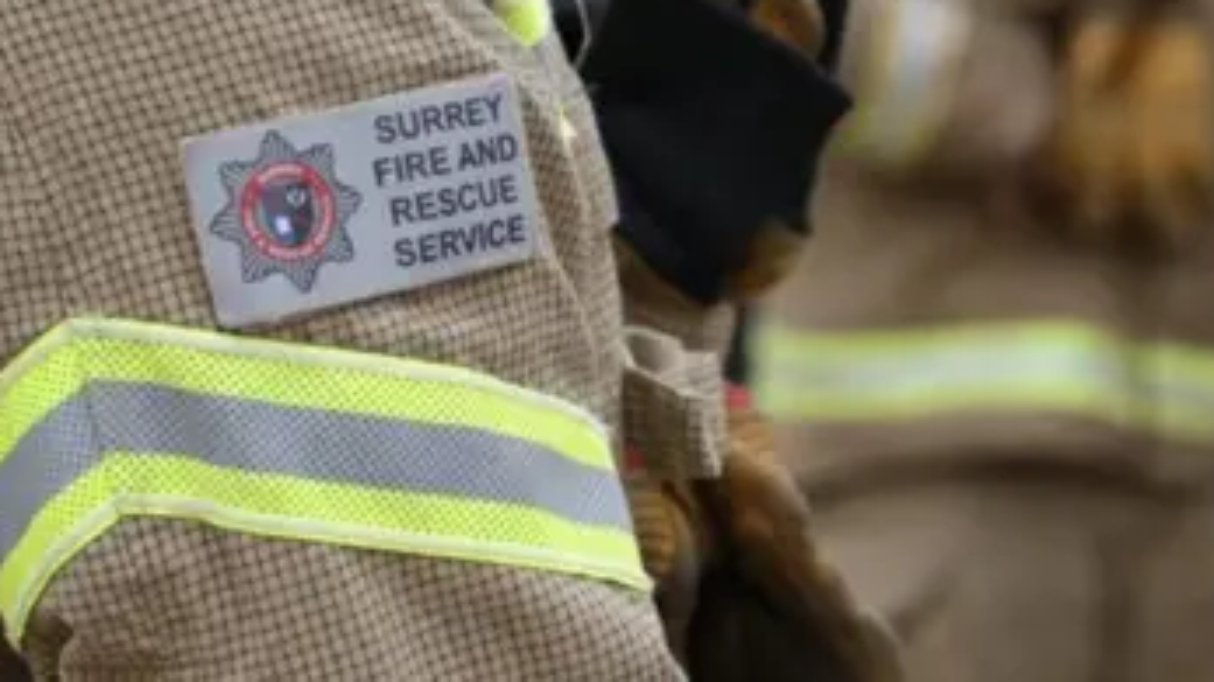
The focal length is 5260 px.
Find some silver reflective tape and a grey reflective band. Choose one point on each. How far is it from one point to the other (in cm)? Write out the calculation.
Silver reflective tape: at (274, 452), depth: about 183.3 cm
Grey reflective band: at (274, 459), depth: about 183.3 cm
Offset in the image plane: about 0.2 cm
Depth offset = 183.3 - 183.3 = 0.0 cm
Total distance = sqrt(offset in the image plane^2 + depth offset^2) = sqrt(0.2^2 + 0.0^2) = 0.2 cm
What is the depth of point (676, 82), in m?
2.299
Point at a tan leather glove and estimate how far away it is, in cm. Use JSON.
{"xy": [1142, 110], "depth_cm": 381.4}
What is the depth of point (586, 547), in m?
1.895
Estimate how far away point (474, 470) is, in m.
1.865
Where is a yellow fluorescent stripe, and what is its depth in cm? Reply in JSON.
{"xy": [253, 382], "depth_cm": 183.4}
